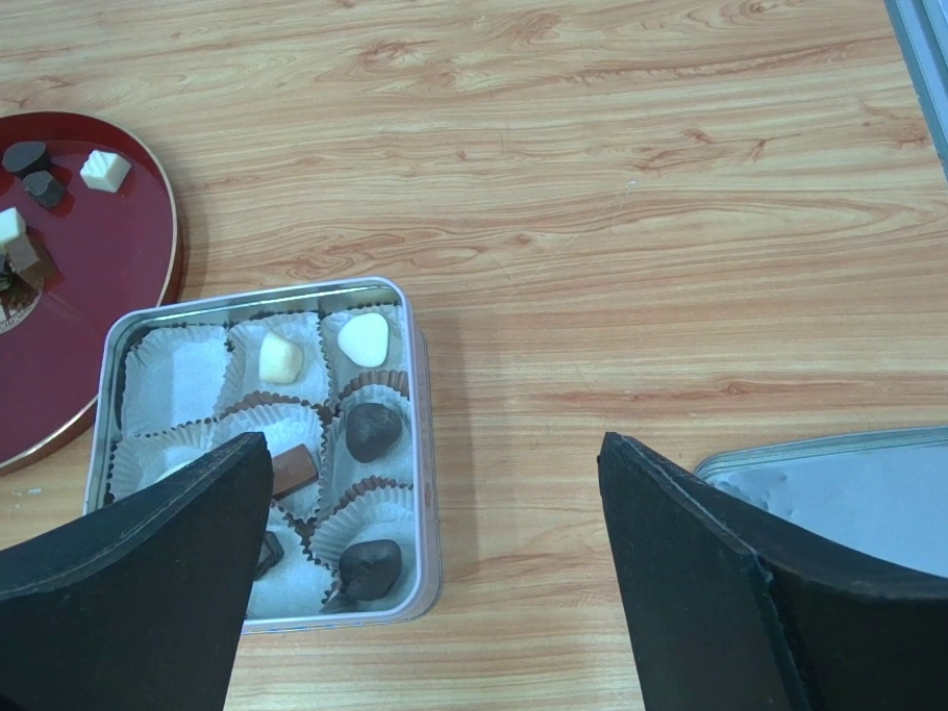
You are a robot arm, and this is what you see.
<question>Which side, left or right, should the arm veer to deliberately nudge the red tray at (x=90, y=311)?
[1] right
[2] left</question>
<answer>[2] left</answer>
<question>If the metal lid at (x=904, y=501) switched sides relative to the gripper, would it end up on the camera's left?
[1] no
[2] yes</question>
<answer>[2] yes</answer>
